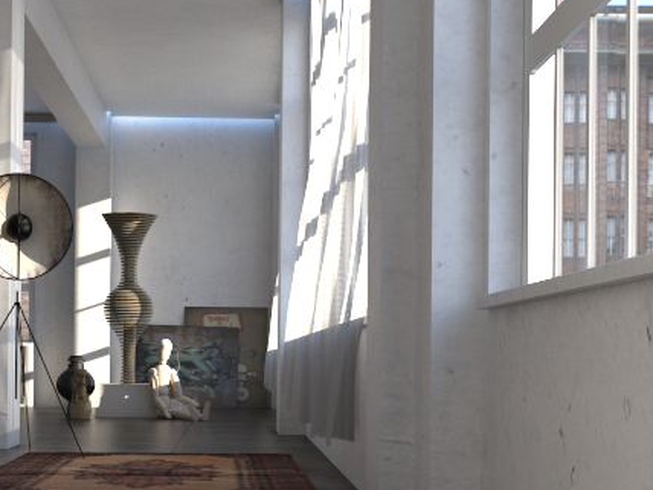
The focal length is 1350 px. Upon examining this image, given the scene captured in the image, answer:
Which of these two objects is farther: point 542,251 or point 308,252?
point 308,252

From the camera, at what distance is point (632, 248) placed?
126 inches

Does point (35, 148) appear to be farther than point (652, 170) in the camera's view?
Yes

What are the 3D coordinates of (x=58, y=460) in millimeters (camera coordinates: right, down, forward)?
(-1707, 1369, 8489)

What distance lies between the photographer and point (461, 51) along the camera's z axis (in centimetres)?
449

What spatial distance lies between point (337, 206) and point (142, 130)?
12390 mm

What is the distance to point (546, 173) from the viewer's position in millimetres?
4087

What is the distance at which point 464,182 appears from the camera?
4457 mm

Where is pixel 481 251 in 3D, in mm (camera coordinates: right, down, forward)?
(505, 22, 4444)

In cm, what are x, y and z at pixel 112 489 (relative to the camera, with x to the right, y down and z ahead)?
(-106, 121, 662)

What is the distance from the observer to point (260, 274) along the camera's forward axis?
18.7 metres

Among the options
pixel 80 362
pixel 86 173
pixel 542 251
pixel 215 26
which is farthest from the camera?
pixel 86 173

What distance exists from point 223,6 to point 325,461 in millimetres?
5627

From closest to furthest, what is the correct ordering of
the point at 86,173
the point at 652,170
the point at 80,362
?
the point at 652,170
the point at 80,362
the point at 86,173

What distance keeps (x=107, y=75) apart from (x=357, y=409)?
984 cm

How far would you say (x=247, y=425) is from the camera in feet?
44.2

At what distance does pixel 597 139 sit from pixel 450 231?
98 cm

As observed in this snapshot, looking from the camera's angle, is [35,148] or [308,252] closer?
[308,252]

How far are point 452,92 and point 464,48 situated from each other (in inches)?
5.9

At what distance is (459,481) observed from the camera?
4376mm

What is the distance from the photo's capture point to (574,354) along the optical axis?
128 inches

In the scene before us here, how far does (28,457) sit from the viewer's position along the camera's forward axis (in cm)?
871

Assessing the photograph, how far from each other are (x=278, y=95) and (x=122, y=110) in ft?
7.79
